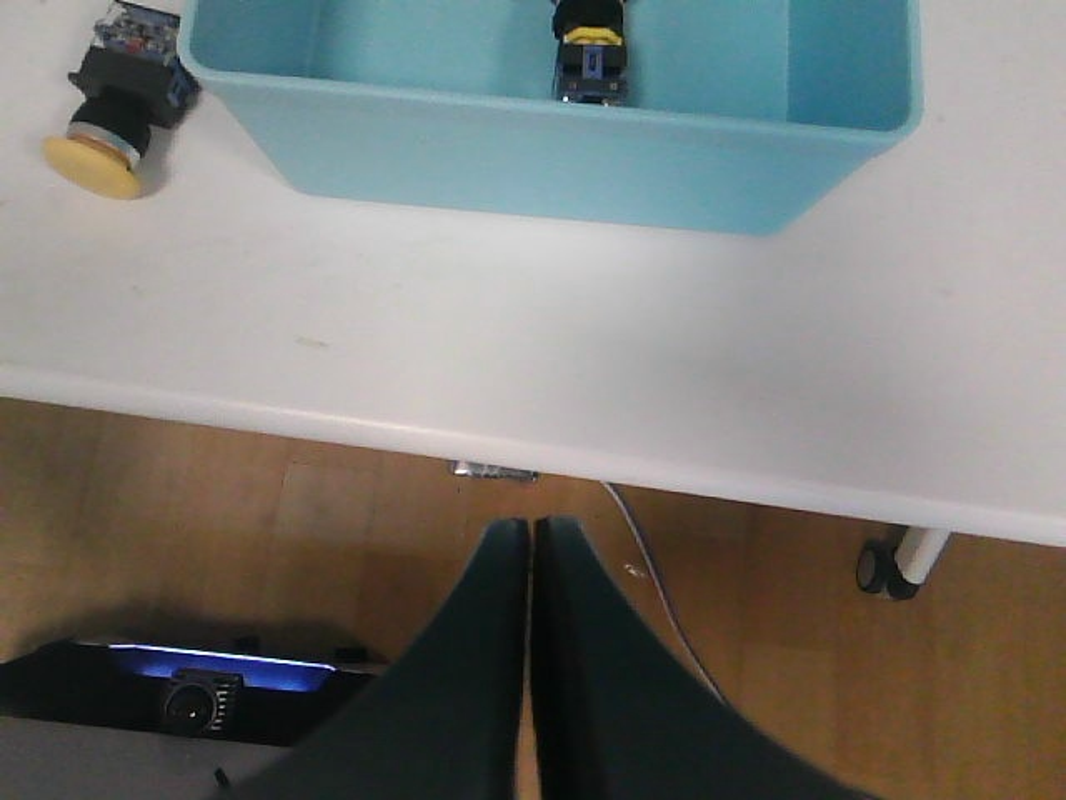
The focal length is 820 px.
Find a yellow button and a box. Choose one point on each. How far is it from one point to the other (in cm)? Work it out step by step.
Yellow button: at (94, 167), depth ≈ 32.5 cm
Box: at (390, 100), depth ≈ 26.0 cm
Gap in the image plane ≈ 12.7 cm
Depth gap = 32.5 − 26.0 = 6.5 cm
Total distance = √(gap in the image plane² + depth gap²) = √(12.7² + 6.5²) = 14.3 cm
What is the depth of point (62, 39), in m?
0.37
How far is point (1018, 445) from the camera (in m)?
0.34
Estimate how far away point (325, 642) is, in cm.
102.5
